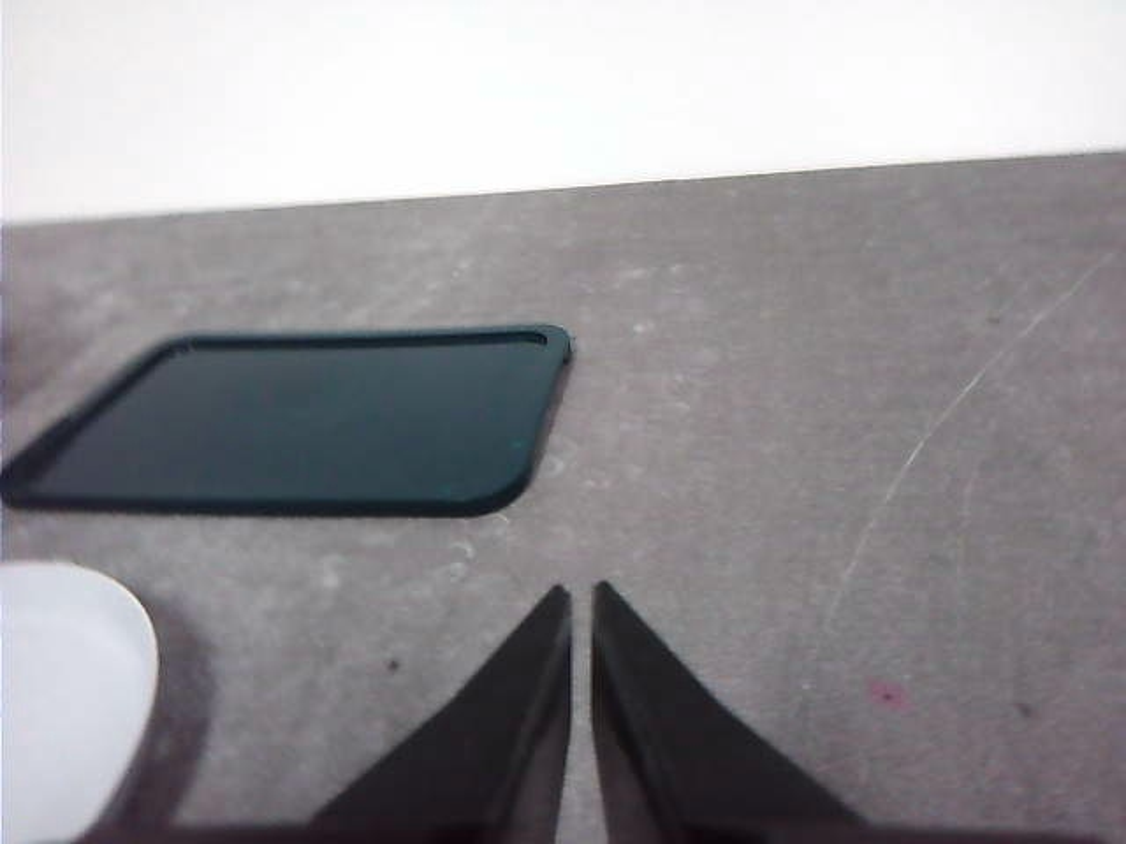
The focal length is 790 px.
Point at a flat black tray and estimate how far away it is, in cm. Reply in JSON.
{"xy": [301, 422], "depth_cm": 40.4}
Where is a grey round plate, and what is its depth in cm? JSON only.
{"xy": [64, 695], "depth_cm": 26.9}
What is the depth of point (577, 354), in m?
0.44
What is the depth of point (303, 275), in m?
0.59
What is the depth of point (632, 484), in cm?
33.6
